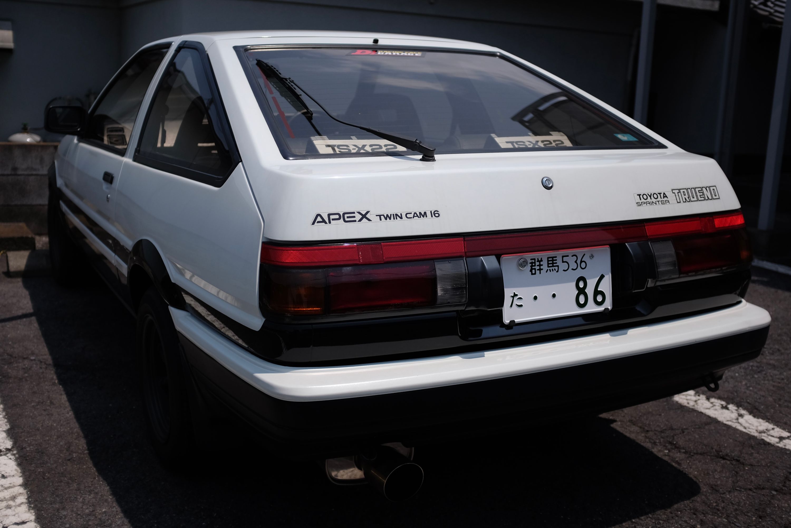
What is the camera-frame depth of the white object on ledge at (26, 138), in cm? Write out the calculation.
Edges: (8, 137), (41, 138)
Actual span across the view ≈ 38.6 cm
Apparent span = √((41 - 8)² + (138 - 137)²) = 33 px
Focal length ≈ 690 px
Distance from the camera = focal length × actual span / apparent span = 690 × 38.6 / 33 = 807.1 cm
